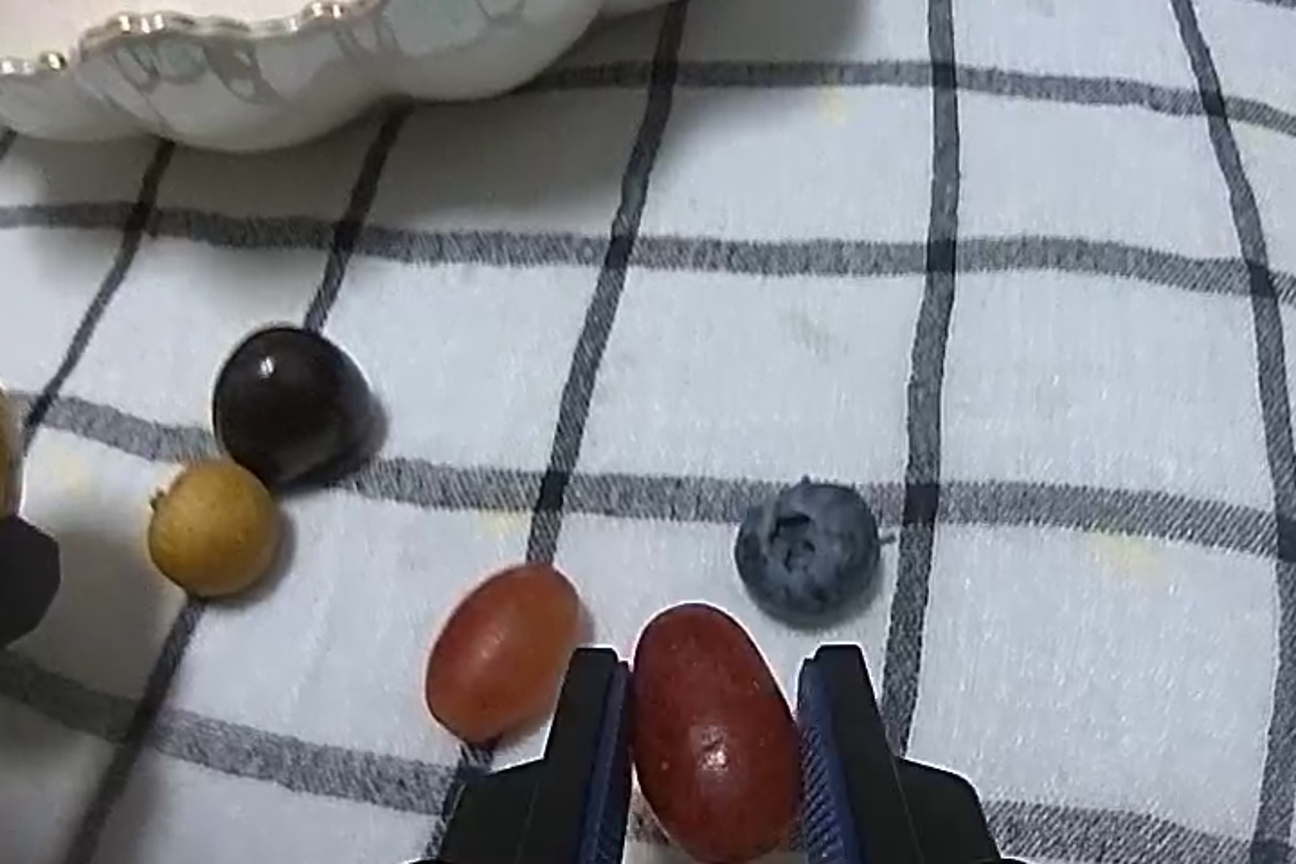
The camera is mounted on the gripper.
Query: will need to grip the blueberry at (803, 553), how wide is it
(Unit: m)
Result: 0.021 metres
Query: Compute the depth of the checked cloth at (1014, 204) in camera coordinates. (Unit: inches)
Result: 8.2 inches
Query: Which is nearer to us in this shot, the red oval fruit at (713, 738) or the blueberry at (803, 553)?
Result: The red oval fruit
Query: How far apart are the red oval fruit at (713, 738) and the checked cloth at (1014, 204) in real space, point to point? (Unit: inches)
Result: 5.2 inches
